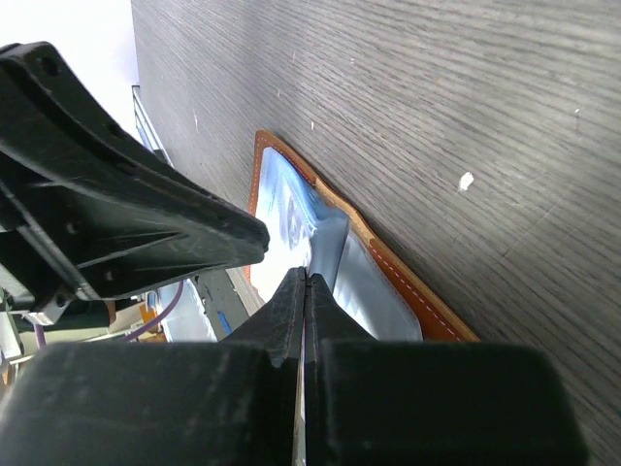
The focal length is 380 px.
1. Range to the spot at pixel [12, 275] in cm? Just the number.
15.0
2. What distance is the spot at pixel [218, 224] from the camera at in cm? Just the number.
16.3
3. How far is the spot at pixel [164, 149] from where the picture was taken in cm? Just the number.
48.2
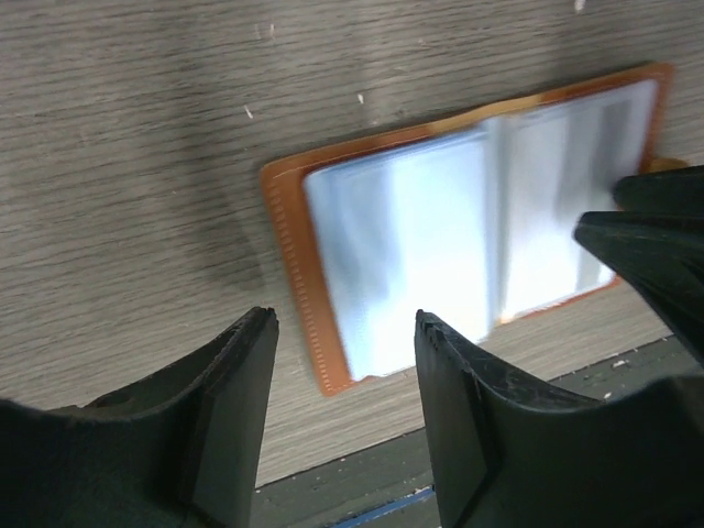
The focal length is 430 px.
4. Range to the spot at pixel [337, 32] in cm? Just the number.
12.2
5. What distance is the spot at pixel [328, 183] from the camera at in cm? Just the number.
14.0
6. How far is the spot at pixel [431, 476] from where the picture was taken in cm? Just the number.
26.0
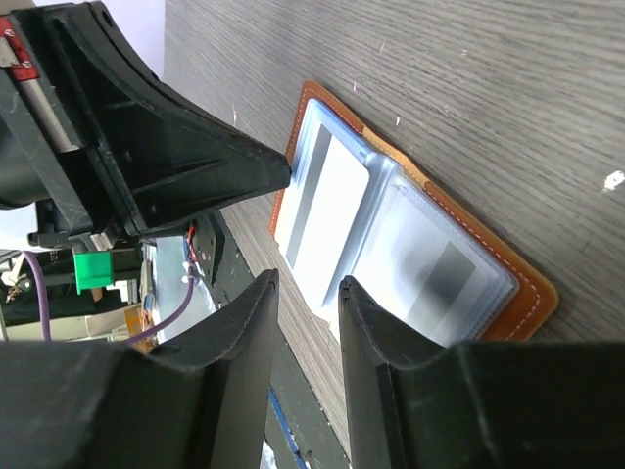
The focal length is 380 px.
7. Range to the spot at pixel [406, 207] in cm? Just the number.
14.5
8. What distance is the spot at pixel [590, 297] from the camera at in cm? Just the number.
9.8
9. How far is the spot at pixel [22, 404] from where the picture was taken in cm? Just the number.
3.1
